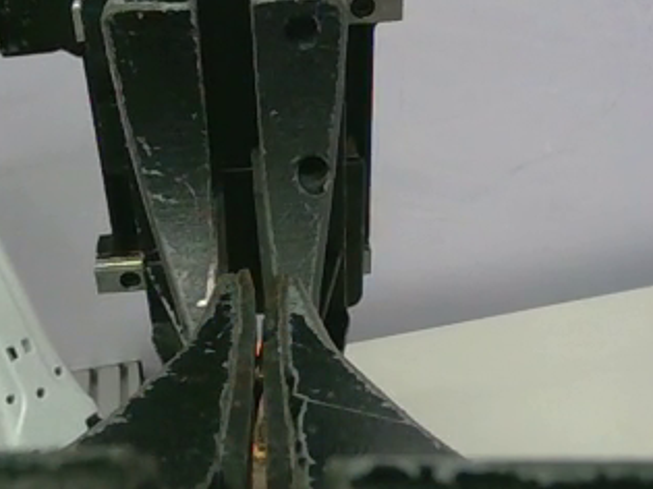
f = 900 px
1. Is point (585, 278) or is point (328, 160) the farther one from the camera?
point (585, 278)
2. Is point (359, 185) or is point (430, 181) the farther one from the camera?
point (430, 181)
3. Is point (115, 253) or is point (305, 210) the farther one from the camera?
point (115, 253)
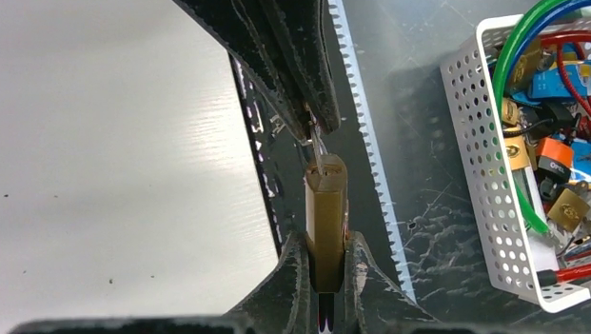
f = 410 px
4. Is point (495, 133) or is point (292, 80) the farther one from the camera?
point (495, 133)
